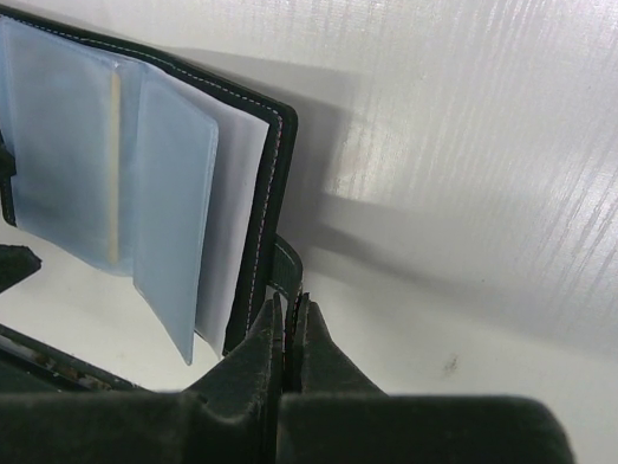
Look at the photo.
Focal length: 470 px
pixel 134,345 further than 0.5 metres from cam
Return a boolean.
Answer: false
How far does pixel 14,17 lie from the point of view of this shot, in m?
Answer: Pixel 14,17 sits about 0.184 metres away.
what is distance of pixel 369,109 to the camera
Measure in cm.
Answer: The depth is 15.2 centimetres.
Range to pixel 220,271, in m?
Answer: 0.159 metres.
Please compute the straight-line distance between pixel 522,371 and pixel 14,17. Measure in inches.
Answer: It's about 9.3 inches.
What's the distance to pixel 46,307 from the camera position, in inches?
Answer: Close to 10.1 inches.
